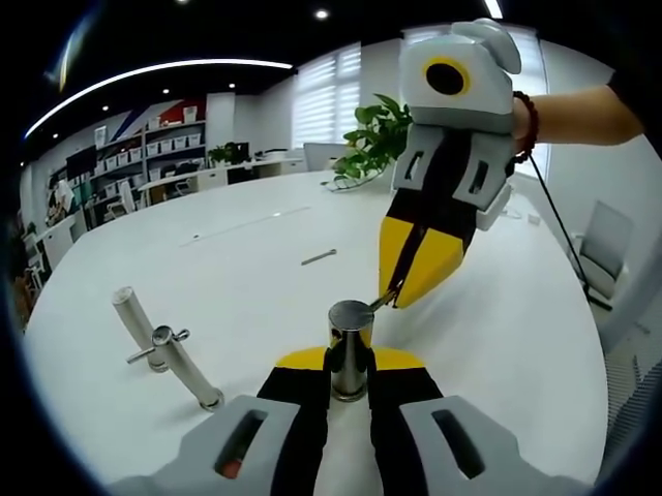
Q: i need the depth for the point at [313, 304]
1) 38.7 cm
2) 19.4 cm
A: 2
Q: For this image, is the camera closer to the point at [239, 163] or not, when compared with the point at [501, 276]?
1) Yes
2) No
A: 2
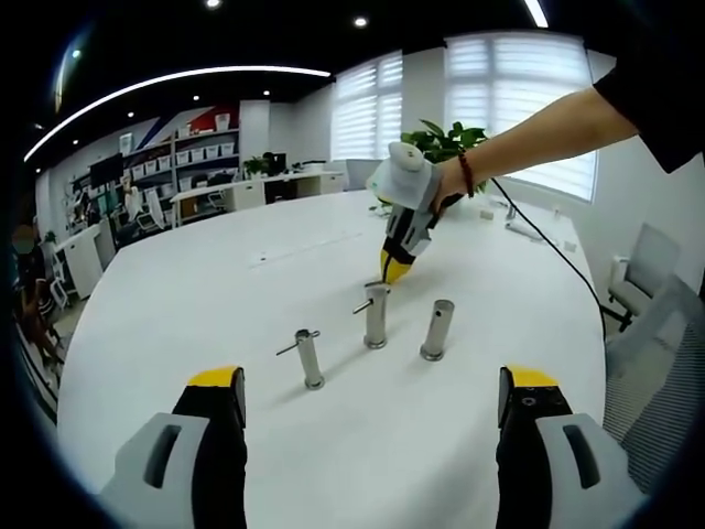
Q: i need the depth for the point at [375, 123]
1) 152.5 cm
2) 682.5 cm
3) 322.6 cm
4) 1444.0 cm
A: 3
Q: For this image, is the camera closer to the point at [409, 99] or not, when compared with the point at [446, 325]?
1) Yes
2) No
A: 2
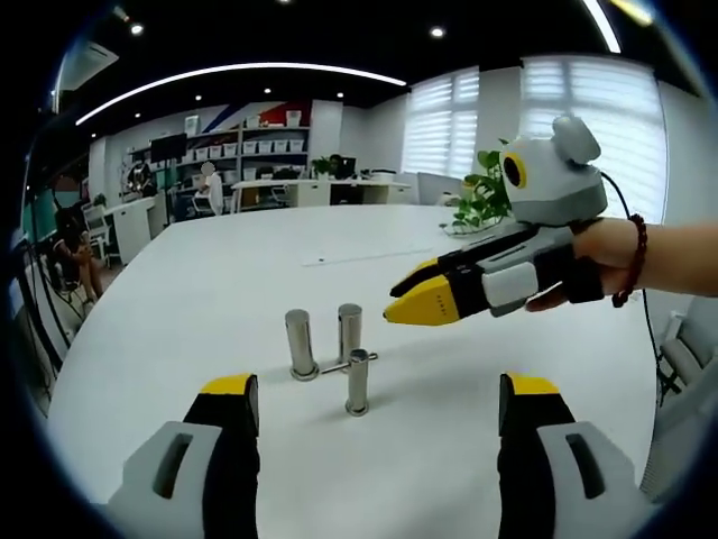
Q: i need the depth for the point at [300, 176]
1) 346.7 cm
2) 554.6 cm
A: 1
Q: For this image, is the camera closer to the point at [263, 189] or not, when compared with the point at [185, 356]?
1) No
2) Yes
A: 1
